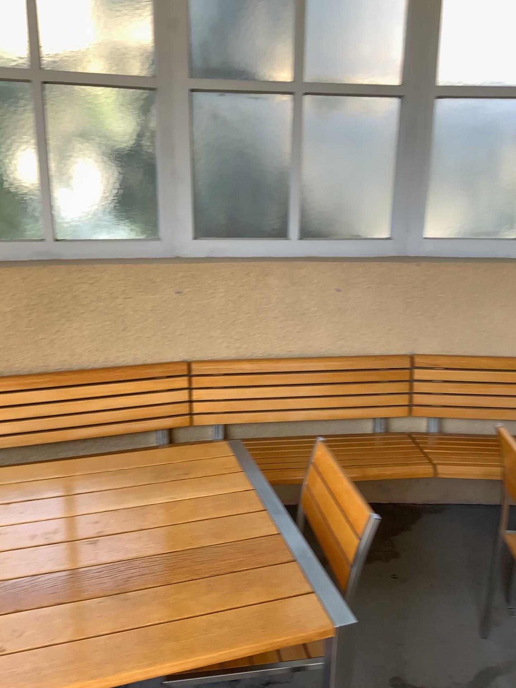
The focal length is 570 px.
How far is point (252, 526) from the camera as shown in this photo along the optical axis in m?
1.50

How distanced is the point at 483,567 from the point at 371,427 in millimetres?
776

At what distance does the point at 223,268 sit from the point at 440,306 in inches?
42.1

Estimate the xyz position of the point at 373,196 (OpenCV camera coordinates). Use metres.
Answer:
(0.57, -0.69, 2.80)

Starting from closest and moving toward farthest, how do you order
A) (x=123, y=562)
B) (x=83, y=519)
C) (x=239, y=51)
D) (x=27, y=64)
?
(x=123, y=562) < (x=83, y=519) < (x=27, y=64) < (x=239, y=51)

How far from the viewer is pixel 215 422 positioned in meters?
2.69

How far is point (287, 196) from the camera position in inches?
108

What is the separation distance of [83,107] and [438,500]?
2538 mm

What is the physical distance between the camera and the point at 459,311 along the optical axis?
278 cm

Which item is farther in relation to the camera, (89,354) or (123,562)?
(89,354)

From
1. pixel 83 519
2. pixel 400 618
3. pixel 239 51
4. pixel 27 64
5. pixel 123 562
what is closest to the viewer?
pixel 123 562

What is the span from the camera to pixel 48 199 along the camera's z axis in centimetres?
251

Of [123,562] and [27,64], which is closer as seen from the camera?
[123,562]

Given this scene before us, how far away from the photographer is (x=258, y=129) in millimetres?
2660

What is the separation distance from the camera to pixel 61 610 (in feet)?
3.92

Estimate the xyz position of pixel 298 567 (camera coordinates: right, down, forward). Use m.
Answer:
(0.10, 0.54, 1.34)

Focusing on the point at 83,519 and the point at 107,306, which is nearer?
the point at 83,519

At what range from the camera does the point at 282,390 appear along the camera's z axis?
8.93 ft

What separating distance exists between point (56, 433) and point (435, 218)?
205 cm

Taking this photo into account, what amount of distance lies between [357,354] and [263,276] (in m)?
0.61

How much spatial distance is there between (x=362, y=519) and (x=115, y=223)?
1.77 metres

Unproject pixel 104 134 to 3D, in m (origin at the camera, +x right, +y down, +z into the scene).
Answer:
(-0.67, -0.89, 2.53)

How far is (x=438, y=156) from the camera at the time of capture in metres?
2.76
